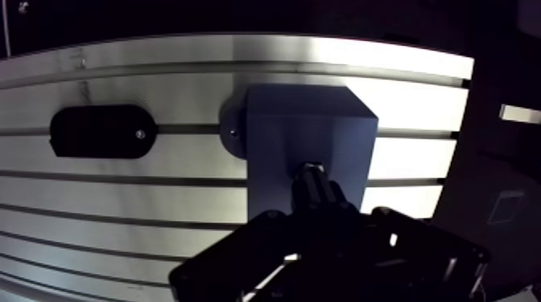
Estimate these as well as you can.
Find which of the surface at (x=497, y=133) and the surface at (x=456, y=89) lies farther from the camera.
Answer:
the surface at (x=497, y=133)
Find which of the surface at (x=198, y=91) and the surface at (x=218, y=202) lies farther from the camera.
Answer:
the surface at (x=218, y=202)
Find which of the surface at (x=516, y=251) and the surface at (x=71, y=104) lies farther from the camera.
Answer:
the surface at (x=516, y=251)
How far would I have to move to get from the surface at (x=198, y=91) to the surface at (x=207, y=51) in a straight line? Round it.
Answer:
approx. 3cm
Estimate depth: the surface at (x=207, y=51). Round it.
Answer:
approx. 21cm
